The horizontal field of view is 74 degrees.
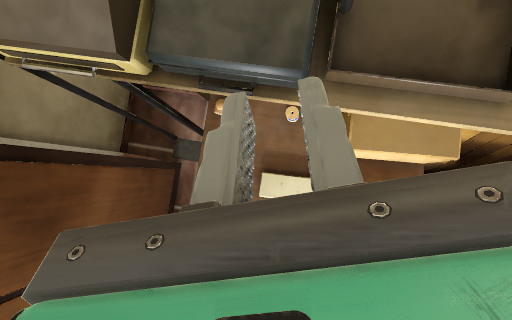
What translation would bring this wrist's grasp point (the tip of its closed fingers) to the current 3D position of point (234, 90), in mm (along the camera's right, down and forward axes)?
(-40, -74, 333)

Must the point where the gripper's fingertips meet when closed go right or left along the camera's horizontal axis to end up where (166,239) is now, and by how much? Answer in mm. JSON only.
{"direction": "left", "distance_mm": 30}

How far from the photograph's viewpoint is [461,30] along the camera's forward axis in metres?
0.485

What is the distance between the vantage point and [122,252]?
0.259 ft

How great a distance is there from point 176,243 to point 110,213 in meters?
1.376

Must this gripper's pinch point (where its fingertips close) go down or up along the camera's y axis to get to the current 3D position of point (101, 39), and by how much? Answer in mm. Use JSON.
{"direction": "up", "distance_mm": 127}

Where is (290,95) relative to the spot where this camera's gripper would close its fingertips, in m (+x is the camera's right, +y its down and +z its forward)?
(0.043, -0.071, 0.356)

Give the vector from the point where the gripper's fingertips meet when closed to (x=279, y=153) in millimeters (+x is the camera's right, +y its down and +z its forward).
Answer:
(50, 10, 695)

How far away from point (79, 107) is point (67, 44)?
4.254 feet

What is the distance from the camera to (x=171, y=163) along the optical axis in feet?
6.126

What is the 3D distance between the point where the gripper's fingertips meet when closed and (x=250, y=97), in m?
0.377

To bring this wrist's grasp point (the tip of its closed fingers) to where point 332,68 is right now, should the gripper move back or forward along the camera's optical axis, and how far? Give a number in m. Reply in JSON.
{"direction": "forward", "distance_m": 0.345}

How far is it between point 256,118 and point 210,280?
0.810m

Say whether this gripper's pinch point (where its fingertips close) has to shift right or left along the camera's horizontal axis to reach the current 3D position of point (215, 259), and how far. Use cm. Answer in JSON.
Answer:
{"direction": "left", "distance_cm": 1.8}

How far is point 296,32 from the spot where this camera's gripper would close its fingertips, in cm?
31.9

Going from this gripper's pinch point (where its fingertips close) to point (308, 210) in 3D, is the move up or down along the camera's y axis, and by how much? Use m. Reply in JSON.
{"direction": "down", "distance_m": 0.038}

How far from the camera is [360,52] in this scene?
1.650 ft

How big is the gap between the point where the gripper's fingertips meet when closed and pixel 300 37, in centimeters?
31.6

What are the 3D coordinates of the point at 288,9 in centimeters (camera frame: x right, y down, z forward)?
(4.3, -19.8, 44.8)

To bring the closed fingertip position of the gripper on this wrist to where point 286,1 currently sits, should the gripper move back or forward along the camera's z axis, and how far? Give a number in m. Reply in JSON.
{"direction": "forward", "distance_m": 0.287}
